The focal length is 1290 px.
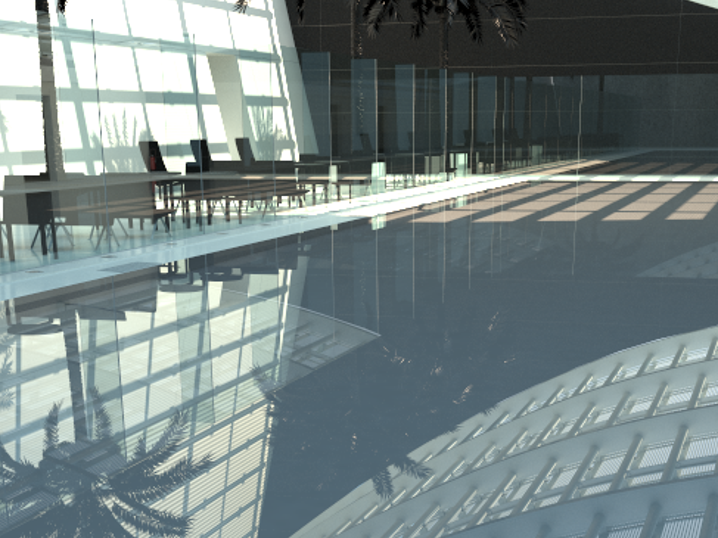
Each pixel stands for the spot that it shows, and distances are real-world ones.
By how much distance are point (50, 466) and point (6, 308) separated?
19.5 feet

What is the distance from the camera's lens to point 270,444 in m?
6.57

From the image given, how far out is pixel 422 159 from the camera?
3060cm

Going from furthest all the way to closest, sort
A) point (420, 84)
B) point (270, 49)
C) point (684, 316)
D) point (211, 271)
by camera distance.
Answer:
point (420, 84), point (270, 49), point (211, 271), point (684, 316)

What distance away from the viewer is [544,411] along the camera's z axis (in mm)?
7281

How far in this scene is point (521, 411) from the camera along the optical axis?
7.29 metres

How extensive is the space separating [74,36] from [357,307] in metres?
5.98

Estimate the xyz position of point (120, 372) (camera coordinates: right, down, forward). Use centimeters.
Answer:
(-158, 67, 866)

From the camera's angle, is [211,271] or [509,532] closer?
[509,532]

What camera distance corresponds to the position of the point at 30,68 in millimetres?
14916

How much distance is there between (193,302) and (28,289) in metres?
2.06

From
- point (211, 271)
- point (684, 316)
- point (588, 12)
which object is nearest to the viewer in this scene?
point (684, 316)

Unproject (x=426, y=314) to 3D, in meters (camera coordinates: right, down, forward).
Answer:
(0.58, 0.38, 11.21)

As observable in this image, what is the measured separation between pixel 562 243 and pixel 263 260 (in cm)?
426

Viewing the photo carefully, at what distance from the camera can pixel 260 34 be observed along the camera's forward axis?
39513mm

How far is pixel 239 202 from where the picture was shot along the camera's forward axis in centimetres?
2045

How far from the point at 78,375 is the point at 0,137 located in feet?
20.9

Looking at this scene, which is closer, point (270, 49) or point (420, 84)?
point (270, 49)

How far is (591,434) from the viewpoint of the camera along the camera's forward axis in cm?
673

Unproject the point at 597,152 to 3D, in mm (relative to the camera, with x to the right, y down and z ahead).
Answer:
(6750, -3155, 38313)

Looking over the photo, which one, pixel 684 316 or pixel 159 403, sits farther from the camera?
pixel 684 316

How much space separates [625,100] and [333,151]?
15.6 metres

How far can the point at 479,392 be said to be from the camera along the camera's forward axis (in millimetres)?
7846
